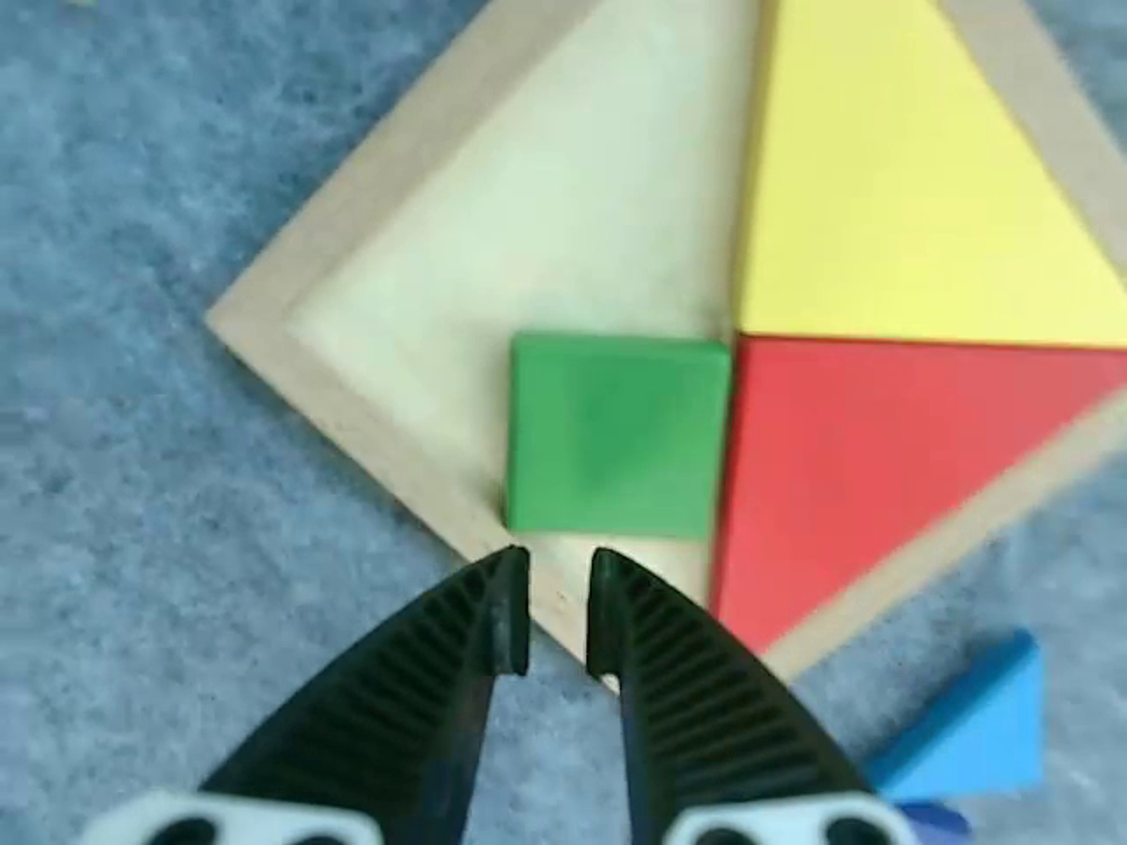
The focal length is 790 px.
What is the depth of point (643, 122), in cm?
12.8
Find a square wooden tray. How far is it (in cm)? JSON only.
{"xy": [360, 199], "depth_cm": 12.7}
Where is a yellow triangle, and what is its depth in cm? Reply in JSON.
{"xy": [907, 196], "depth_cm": 12.3}
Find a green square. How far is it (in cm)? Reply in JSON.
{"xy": [618, 437], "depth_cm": 13.7}
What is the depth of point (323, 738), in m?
0.085
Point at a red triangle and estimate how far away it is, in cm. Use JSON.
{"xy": [881, 456], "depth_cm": 13.9}
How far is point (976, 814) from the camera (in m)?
0.177
